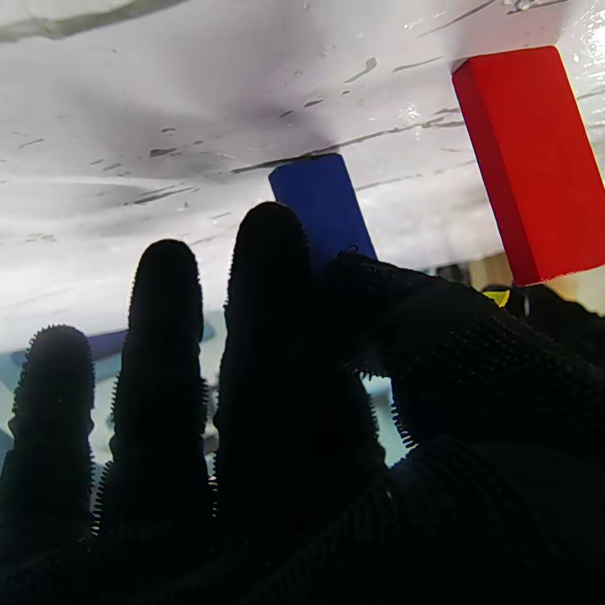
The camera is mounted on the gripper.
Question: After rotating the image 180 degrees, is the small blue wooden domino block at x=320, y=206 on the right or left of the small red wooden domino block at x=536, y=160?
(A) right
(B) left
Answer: (A) right

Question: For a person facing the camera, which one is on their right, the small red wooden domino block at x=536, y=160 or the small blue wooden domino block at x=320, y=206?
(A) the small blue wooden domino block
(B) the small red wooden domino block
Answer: (A) the small blue wooden domino block

